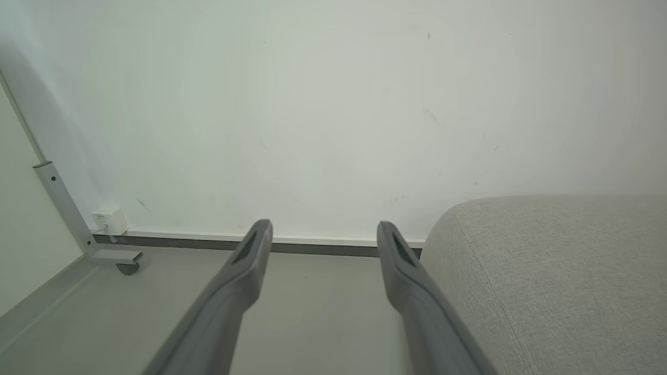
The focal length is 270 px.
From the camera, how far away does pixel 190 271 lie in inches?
32.53

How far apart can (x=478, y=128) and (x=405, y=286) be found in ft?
2.20

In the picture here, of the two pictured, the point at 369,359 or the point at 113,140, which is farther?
the point at 113,140

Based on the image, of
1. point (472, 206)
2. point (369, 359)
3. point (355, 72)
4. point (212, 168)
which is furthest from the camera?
point (212, 168)

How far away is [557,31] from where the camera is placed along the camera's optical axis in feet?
1.78

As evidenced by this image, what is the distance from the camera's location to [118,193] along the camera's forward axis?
0.88 m

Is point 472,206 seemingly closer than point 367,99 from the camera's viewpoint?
Yes

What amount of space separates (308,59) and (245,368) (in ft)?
2.29

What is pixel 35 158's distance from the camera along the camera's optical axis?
68.4 centimetres

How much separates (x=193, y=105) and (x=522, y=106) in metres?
0.80

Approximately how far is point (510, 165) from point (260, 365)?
748 mm

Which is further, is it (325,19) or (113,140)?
(113,140)

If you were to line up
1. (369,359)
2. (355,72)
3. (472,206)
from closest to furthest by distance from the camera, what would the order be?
(472,206)
(369,359)
(355,72)

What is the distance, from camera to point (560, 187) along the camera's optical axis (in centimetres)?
67.3

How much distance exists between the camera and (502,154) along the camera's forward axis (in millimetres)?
661

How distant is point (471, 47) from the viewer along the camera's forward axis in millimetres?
580

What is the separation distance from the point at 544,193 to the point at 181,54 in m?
0.97

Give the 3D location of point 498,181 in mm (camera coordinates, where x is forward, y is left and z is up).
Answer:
(690, -422, 16)

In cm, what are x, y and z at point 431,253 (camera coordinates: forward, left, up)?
(46.2, -17.0, -11.6)

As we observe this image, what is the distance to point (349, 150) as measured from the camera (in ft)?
2.34

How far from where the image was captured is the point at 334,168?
738mm

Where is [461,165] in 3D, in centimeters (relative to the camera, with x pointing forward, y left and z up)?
(68.8, -32.3, 5.4)

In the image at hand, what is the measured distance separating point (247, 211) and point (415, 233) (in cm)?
52.0
